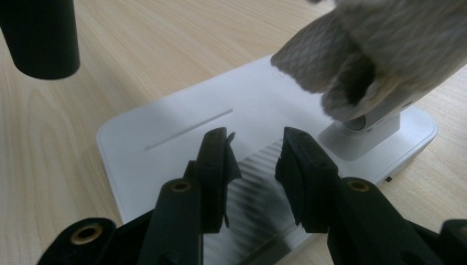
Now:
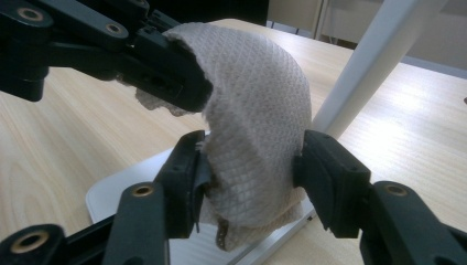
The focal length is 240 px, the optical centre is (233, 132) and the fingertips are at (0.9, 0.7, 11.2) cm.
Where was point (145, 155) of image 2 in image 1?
[174, 87]
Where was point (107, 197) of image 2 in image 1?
[122, 136]
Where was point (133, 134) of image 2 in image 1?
[162, 65]
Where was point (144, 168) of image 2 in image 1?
[170, 102]
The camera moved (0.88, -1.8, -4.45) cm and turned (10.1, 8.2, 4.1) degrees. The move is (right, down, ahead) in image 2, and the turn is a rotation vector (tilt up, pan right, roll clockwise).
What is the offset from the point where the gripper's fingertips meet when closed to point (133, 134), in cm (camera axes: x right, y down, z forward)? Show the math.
Same point in image 1: (162, 65)
Lens distortion: small
With the camera's turn undone = (162, 65) rotated by (-10.1, -8.2, -4.1) degrees = (122, 113)
Parallax in y = 113 - 134 = -21 px
Pixels from centre = 113 - 132 = -19 px
Depth = (focal length * move down - pixels from centre * move ahead) / parallax = (240 * (-1.8) - (-19) * (-4.45)) / (-21) = (-432 - 84.55) / (-21) = -516.55 / (-21) = 24.6 cm
Right of the camera = (x - centre x) * depth / focal length = (133 - 233) * 24.6 / 240 = -10.2 cm
Down from the camera = (y - centre y) * depth / focal length = (134 - 132) * 24.6 / 240 = 0.2 cm
Offset = (right, down, depth) - fingertips = (-10.2, 0.2, 24.6) - (0.9, 0.7, 11.2) = (-11.1, -0.5, 13.4) cm
Between the fingers? no
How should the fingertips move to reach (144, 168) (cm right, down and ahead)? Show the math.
Same point in image 1: (170, 102)
Lens distortion: small
With the camera's turn undone = (170, 102) rotated by (-10.1, -8.2, -4.1) degrees = (131, 150)
Parallax in y = 150 - 168 = -18 px
Pixels from centre = 150 - 132 = 18 px
Depth = (focal length * move down - pixels from centre * move ahead) / parallax = (240 * (-1.8) - 18 * (-4.45)) / (-18) = (-432 - (-80.1)) / (-18) = -351.9 / (-18) = 19.5 cm
Right of the camera = (x - centre x) * depth / focal length = (144 - 233) * 19.5 / 240 = -7.2 cm
Down from the camera = (y - centre y) * depth / focal length = (168 - 132) * 19.5 / 240 = 2.9 cm
Offset = (right, down, depth) - fingertips = (-7.2, 2.9, 19.5) - (0.9, 0.7, 11.2) = (-8.1, 2.2, 8.3) cm
Between the fingers? no
